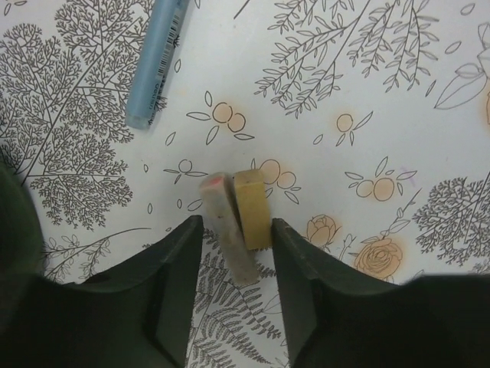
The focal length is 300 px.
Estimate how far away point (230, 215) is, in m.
0.14
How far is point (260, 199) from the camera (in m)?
0.13
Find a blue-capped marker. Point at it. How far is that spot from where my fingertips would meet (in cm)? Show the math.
Where the fingertips would meet: pixel (236, 223), depth: about 14.9 cm
Blue-capped marker: pixel (167, 13), depth: about 11.7 cm
Forward = object depth - fingertip depth = 11.7 - 14.9 = -3.2 cm
Right of the fingertips: about -2.7 cm
Down from the fingertips: about -8.6 cm
Straight-line distance = sqrt(forward^2 + right^2 + down^2) = sqrt((-3.2)^2 + (-2.7)^2 + (-8.6)^2) = 9.6 cm
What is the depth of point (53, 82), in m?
0.13
